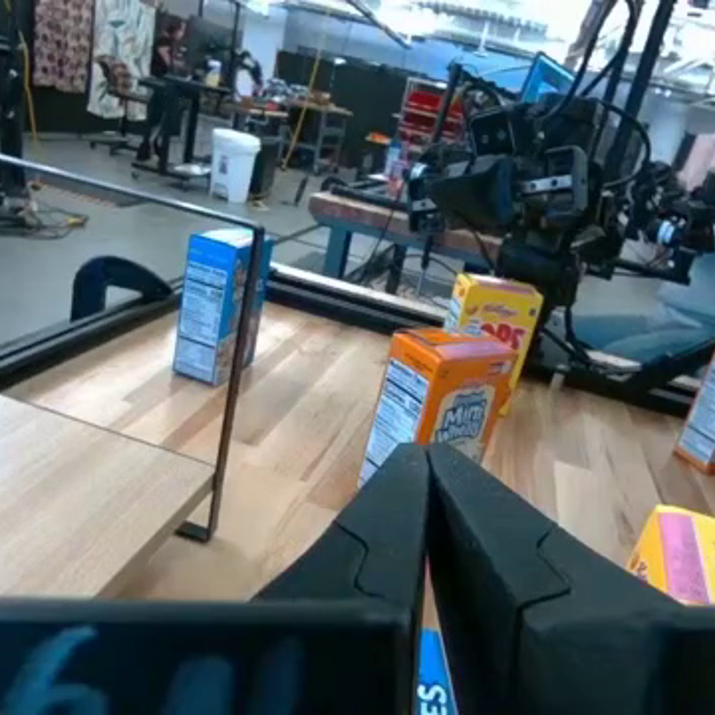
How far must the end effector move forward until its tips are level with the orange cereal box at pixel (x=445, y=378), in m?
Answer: 0.273 m in the pointing direction.
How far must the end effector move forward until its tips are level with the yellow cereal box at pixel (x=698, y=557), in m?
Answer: 0.091 m in the pointing direction.
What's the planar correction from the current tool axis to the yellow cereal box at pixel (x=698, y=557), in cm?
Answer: The alignment correction needed for the yellow cereal box at pixel (x=698, y=557) in gripper coordinates is 10.3 cm to the right and 8.5 cm down.
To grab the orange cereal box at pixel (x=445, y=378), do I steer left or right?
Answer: Right, judging by the image.
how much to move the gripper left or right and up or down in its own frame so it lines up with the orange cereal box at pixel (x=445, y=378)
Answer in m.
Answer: Go 0.033 m to the right and 0.088 m down.
